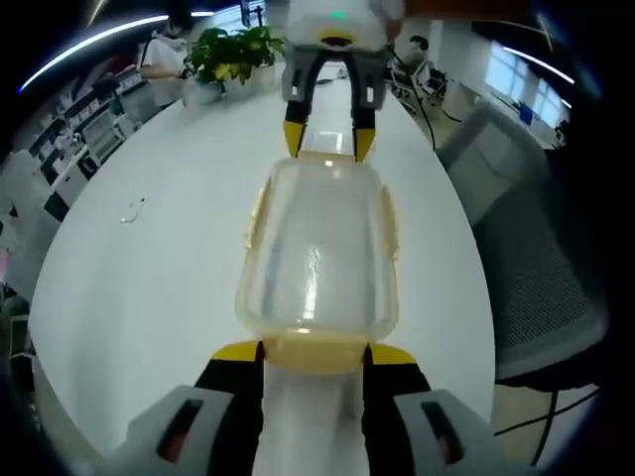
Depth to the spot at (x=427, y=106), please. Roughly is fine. 290 cm
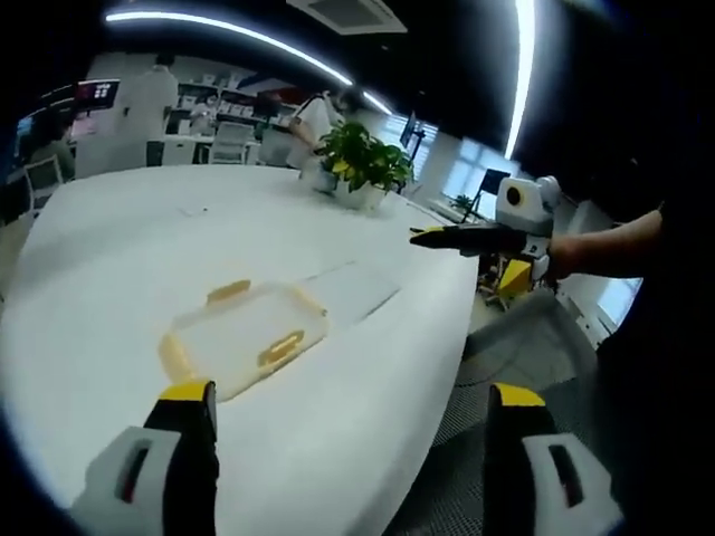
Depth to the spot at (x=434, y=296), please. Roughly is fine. 49 cm
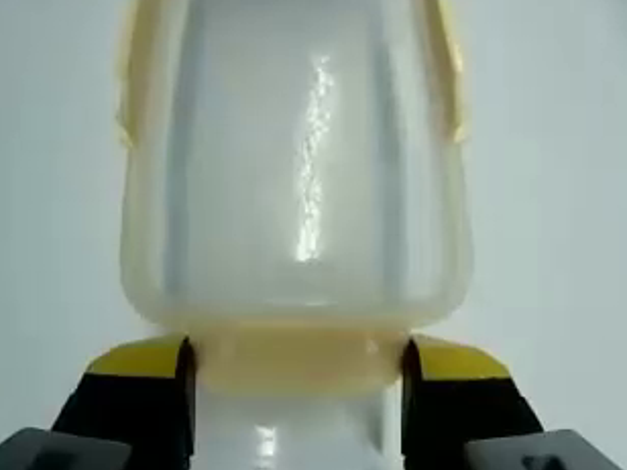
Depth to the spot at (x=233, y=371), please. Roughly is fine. 12 cm
